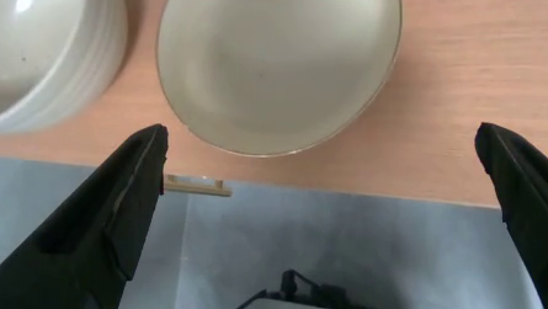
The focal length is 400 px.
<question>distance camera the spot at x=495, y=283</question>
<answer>86.3 centimeters</answer>
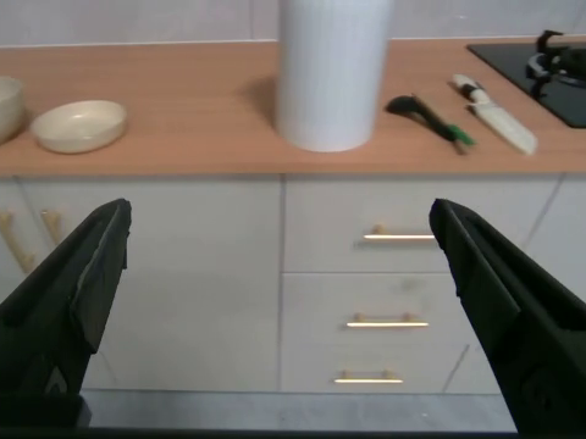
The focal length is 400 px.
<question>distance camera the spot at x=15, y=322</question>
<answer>7.6 centimeters</answer>
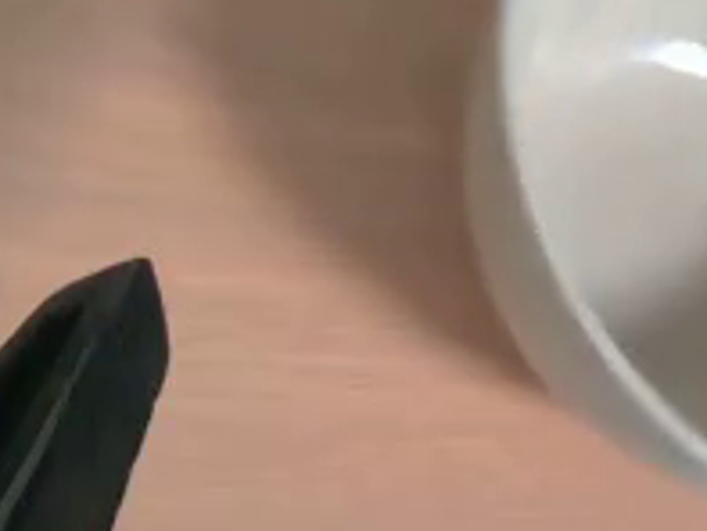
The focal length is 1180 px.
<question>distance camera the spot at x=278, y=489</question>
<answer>22.1 centimeters</answer>
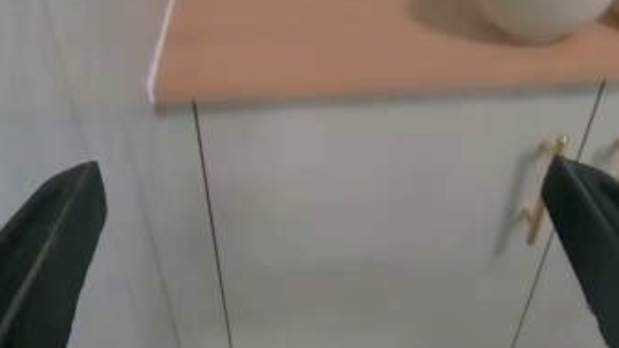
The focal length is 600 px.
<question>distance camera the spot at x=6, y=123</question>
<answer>23.3 centimeters</answer>
